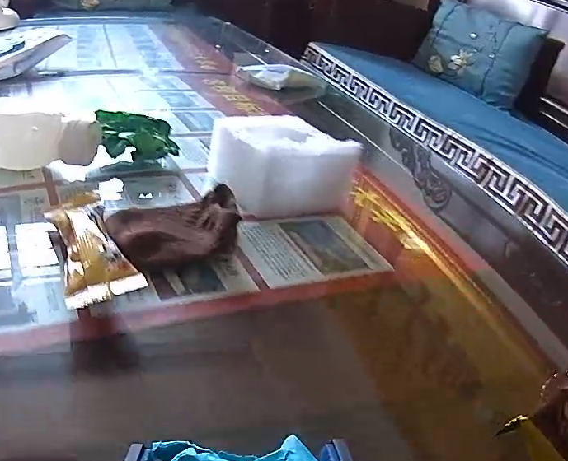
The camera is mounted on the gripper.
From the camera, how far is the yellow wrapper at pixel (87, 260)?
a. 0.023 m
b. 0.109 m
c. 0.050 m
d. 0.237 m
d.
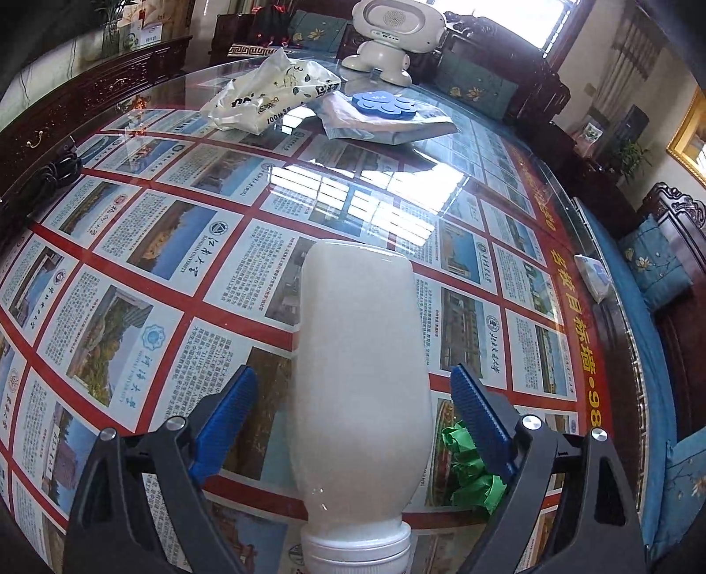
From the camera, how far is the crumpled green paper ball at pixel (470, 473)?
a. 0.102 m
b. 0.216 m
a.
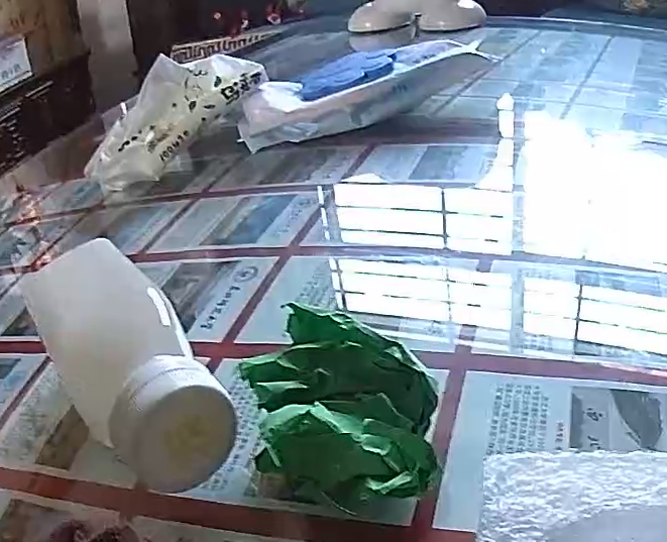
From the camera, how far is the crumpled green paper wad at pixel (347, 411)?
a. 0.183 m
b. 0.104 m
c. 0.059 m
a.
